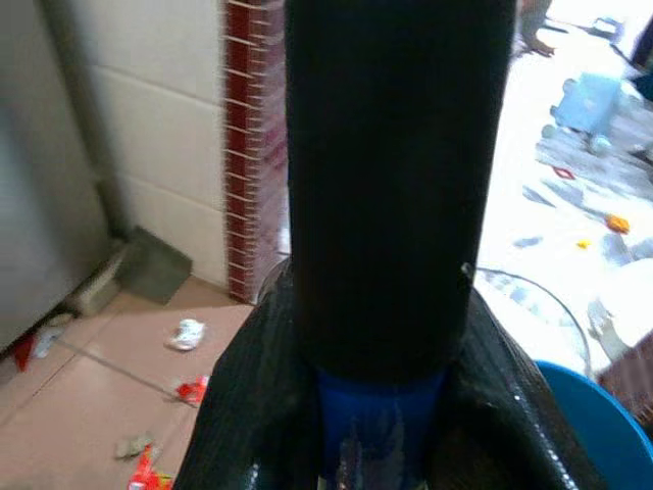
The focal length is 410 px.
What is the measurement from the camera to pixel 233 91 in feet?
2.243

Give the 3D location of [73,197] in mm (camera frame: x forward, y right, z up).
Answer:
(825, -501, 84)

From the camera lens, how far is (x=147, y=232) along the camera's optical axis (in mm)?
1020

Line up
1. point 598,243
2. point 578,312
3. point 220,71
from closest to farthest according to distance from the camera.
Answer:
1. point 220,71
2. point 578,312
3. point 598,243

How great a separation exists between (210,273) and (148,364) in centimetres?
24.7

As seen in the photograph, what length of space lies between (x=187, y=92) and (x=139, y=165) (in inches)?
9.90

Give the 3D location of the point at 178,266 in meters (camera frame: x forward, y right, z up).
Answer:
(1.020, -0.363, -0.067)

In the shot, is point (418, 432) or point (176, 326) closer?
point (418, 432)

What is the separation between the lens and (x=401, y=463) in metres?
0.065

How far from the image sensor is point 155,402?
0.835 meters

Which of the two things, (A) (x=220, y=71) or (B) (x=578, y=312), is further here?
(B) (x=578, y=312)

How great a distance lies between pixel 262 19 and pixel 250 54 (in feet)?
0.178

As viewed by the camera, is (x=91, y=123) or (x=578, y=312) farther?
(x=578, y=312)

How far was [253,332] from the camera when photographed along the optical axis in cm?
6.5

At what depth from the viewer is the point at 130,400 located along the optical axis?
832 millimetres

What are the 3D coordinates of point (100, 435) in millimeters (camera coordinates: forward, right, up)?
(786, -427, -370)

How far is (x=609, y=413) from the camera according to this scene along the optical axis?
0.690m

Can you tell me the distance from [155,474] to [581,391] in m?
0.766

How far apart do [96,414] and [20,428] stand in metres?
0.130

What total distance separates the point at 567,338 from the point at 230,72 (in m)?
1.041

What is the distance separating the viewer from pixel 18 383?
2.754ft

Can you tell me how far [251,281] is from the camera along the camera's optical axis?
0.970 metres

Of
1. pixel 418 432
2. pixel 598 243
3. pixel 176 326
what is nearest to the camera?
pixel 418 432
